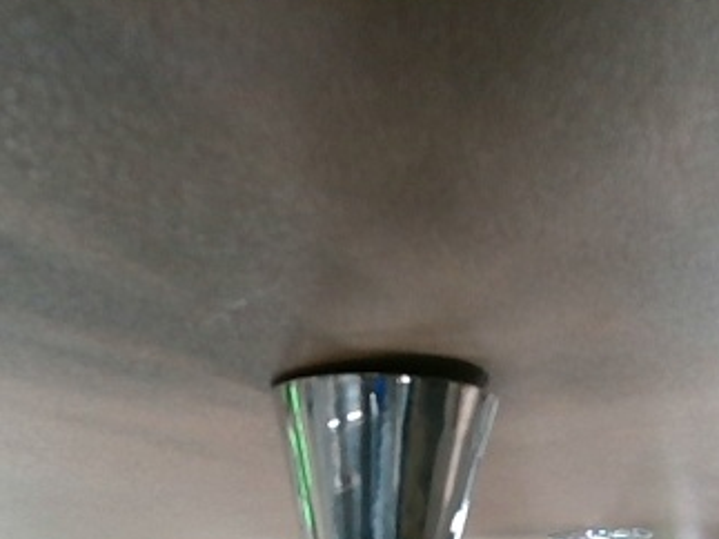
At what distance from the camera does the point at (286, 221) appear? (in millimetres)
I'd say 90 mm.
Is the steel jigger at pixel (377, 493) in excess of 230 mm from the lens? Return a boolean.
false
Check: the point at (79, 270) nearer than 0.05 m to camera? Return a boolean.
false
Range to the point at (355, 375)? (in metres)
Roughly 0.130 m from the viewpoint.
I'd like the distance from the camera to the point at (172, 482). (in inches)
Around 10.0 in.
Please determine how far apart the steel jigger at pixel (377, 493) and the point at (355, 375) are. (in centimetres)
approx 1.9 cm
